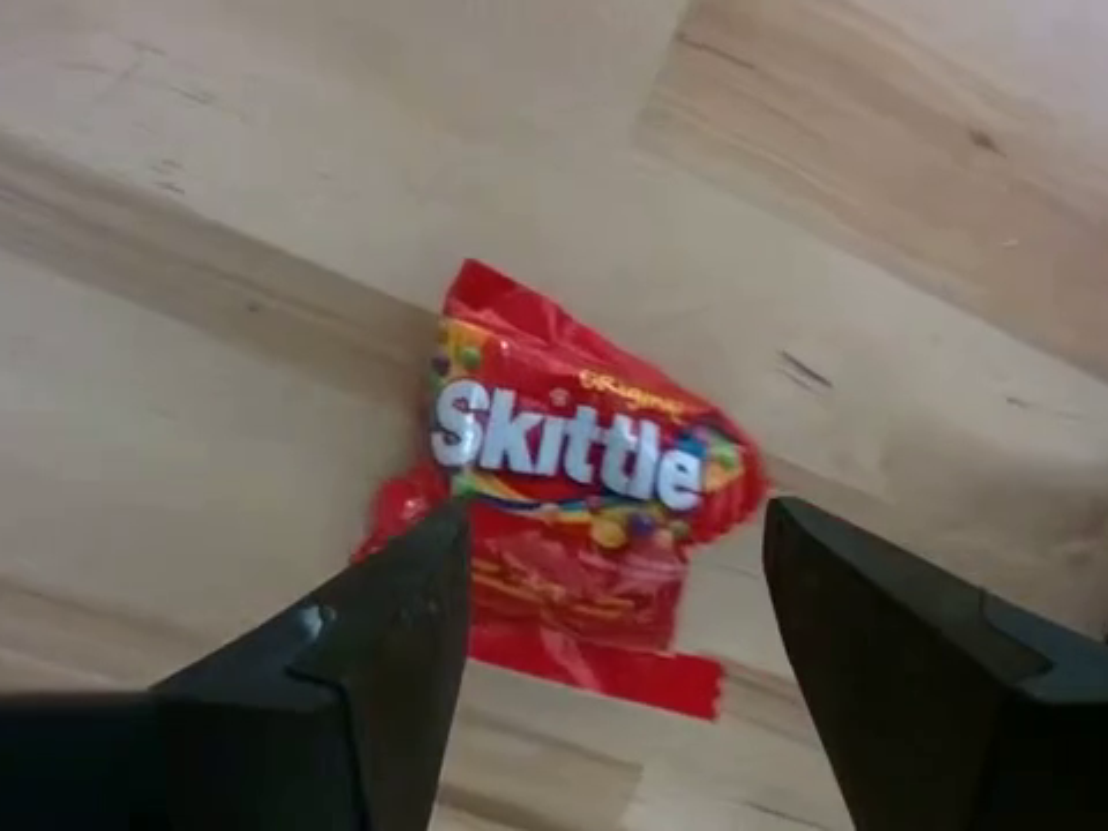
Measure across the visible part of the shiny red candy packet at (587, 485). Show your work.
Actual size: about 6.1 cm
Edges: (524, 669), (633, 356)
Size in pixels = sqrt((633 - 524)^2 + (669 - 356)^2) = 331 px
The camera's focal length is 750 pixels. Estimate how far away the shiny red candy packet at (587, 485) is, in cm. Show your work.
Distance from the camera = focal length * actual size / size in pixels = 750 * 6.1 / 331 = 13.8 cm
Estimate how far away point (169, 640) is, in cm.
14.3
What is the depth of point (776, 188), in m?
0.148
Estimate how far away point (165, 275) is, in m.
0.134
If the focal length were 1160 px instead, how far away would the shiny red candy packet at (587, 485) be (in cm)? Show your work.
Distance from the camera = focal length * actual size / size in pixels = 1160 * 6.1 / 331 = 21.4 cm
